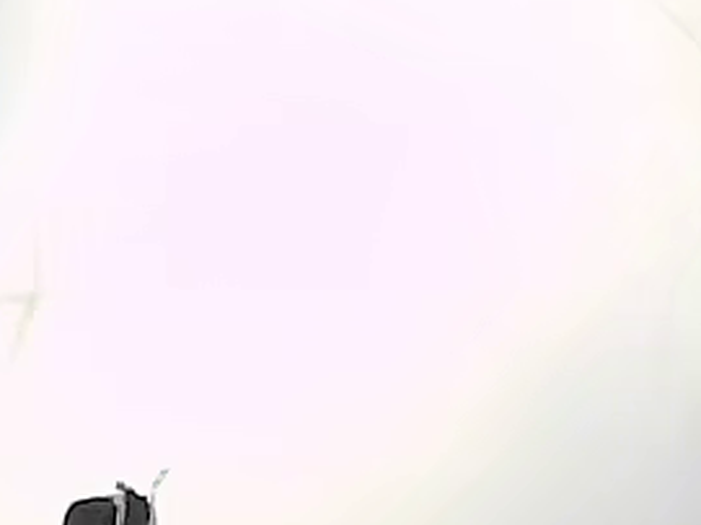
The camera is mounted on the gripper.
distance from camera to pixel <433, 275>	10.0 in
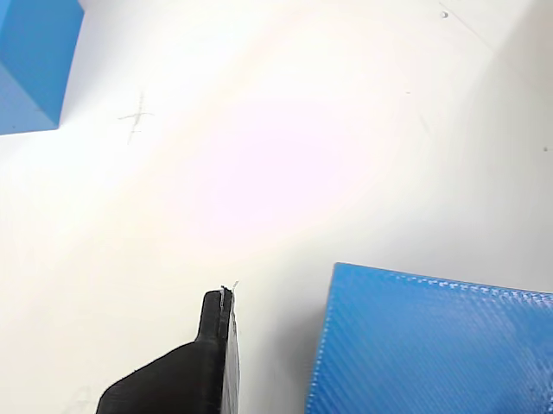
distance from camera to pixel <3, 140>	7.4 in
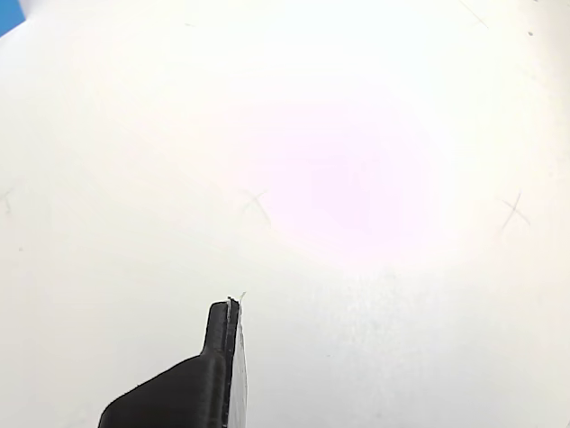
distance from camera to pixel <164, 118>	9.8 in
